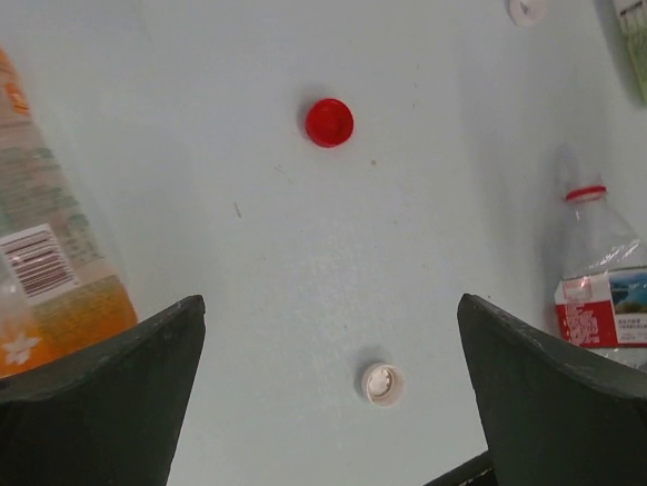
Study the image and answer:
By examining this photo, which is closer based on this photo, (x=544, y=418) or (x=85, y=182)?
(x=544, y=418)

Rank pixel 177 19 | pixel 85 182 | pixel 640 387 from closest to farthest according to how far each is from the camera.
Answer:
pixel 640 387 < pixel 85 182 < pixel 177 19

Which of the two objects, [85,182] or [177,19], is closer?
[85,182]

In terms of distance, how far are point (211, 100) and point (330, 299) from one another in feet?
0.50

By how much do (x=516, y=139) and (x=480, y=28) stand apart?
9.5 centimetres

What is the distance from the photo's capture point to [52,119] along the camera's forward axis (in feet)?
0.81

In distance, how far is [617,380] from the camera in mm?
74

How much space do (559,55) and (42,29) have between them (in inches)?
15.60

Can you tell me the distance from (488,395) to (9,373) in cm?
19.3

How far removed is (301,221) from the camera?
0.30 meters

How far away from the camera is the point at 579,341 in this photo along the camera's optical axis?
34.5 centimetres

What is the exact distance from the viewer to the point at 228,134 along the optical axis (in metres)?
0.28

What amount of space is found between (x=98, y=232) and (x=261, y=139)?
0.12 meters

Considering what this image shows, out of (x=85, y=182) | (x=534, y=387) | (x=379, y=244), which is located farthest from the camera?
(x=379, y=244)

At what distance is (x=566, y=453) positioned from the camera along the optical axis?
78mm

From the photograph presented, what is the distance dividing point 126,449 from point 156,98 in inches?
8.87

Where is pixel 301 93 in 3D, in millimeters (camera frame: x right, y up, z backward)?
(-15, 102, -299)

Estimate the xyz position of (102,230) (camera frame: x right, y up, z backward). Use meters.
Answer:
(-0.128, 0.007, -0.255)

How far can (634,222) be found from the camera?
1.357 ft

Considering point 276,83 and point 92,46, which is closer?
point 92,46

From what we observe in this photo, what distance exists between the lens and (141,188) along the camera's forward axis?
0.862 ft

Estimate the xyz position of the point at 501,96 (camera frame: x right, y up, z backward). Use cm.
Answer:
(14.9, 12.3, -35.9)

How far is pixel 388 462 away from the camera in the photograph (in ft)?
1.04
